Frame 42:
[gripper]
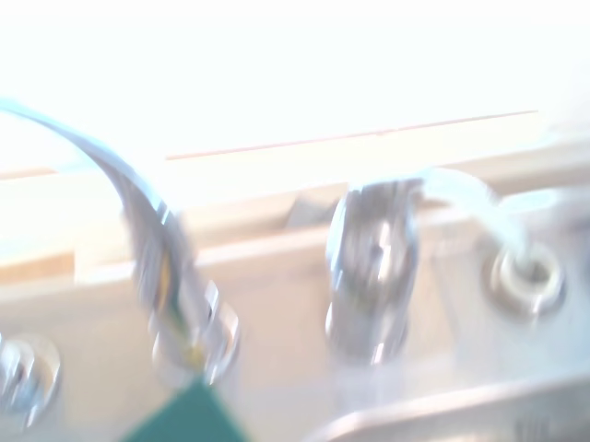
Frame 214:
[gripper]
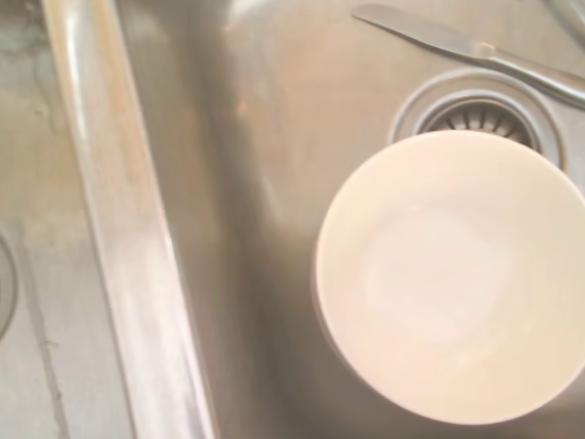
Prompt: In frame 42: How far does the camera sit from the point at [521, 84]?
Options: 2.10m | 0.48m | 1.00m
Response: 0.48m

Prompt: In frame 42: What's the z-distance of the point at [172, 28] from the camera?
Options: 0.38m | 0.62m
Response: 0.38m

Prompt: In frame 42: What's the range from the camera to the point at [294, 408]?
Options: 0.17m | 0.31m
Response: 0.31m

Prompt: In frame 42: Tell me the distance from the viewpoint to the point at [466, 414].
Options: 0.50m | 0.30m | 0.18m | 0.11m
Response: 0.30m

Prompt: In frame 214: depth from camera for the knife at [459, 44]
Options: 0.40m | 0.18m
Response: 0.40m

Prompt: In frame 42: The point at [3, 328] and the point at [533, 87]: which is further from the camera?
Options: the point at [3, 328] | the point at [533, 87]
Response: the point at [533, 87]

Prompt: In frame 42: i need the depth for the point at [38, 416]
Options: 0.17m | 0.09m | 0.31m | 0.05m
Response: 0.31m

